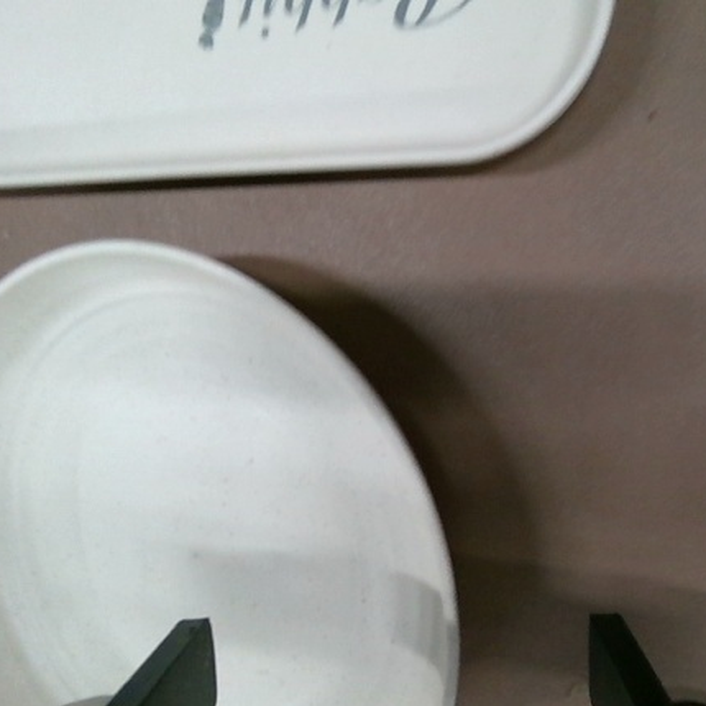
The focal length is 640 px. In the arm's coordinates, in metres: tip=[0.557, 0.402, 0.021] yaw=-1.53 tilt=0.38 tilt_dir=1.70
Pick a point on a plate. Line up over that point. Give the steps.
Plate: pixel (153, 450)
Where the gripper would land: (421, 606)
Error right in the picture ≈ -0.100 m
Error up in the picture ≈ 0.034 m
Picture right, in the arm's axes = (cos(yaw), sin(yaw)) = (cos(-1.53), sin(-1.53)) = (0.041, -0.999)
Picture up, in the arm's axes = (-sin(yaw), cos(yaw)) = (0.999, 0.041)
Move = error right * picture right + error up * picture up = -0.100 * (0.041, -0.999) + 0.034 * (0.999, 0.041) = (0.030, 0.101) m
Target = tip + move = (0.557, 0.402) + (0.030, 0.101) = (0.587, 0.503) m
Length of the move = sqrt(0.030^2 + 0.101^2) = 0.105 m
Lined up already (within 0.02 m)? 0.105 >= 0.02, so no
